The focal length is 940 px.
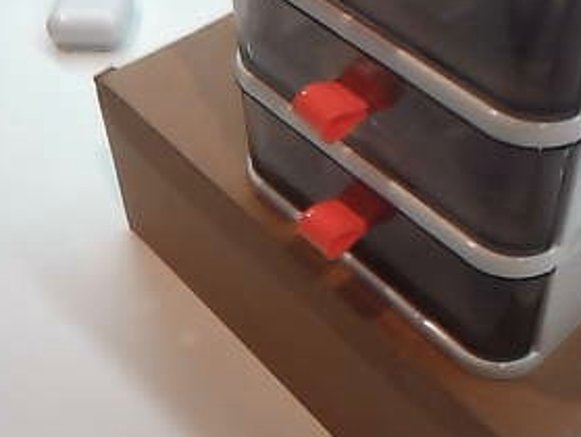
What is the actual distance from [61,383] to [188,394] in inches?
2.07

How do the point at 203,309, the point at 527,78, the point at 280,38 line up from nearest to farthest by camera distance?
the point at 527,78 < the point at 280,38 < the point at 203,309

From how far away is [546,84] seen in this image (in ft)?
0.69

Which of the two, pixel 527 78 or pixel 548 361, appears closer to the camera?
pixel 527 78

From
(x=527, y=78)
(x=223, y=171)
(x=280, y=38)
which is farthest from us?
(x=223, y=171)

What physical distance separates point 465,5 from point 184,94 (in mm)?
200

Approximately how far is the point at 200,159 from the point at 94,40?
0.703 ft

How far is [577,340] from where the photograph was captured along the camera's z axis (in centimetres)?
30.1

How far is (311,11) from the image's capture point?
0.26 m

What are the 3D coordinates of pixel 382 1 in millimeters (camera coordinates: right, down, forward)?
(23, -55, 233)

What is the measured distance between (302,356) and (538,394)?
102mm

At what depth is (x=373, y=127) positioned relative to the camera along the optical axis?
0.27 meters

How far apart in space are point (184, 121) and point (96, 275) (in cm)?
10.4

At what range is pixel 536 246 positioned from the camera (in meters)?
0.25

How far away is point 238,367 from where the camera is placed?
0.41 m

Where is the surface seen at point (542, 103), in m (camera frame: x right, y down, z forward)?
(0.059, -0.027, 0.215)

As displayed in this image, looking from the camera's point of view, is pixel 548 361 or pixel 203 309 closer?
pixel 548 361

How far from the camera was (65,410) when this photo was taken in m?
0.40

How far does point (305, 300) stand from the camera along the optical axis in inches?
13.19

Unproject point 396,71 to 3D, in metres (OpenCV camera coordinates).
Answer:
(0.027, -0.038, 0.242)

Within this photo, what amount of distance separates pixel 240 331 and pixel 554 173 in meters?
0.21

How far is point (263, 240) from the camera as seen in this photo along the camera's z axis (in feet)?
1.13
